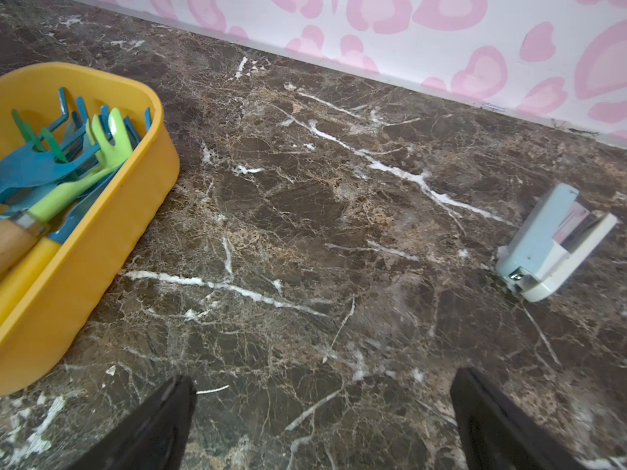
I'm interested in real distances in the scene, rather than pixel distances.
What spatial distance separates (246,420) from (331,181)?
201mm

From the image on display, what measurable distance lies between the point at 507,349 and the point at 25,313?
12.45 inches

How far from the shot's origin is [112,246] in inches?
8.18

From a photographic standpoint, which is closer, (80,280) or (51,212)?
(80,280)

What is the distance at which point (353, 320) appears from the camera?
22.0cm

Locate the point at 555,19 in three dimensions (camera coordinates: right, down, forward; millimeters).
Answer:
(241, -200, 268)

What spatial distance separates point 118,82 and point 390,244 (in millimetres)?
267

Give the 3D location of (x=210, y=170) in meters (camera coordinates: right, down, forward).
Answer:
(-0.105, -0.061, 0.282)

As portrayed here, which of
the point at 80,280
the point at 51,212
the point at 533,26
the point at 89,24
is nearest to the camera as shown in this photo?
the point at 80,280

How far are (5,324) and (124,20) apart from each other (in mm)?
426

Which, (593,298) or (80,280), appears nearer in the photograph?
(80,280)

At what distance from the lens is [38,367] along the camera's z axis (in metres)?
0.174

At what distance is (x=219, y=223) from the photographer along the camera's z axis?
0.256 m

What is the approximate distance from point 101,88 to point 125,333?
0.197m

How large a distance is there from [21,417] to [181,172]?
0.684ft

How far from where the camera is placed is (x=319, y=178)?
27.8 centimetres

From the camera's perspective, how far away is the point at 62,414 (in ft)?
0.623

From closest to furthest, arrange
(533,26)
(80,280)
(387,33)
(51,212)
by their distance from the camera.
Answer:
(80,280) < (51,212) < (533,26) < (387,33)

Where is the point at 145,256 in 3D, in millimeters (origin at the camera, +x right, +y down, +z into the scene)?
(-146, 17, 241)

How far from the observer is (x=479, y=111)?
319 millimetres

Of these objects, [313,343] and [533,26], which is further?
[533,26]

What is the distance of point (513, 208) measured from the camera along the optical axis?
0.865 feet

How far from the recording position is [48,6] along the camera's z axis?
0.409m
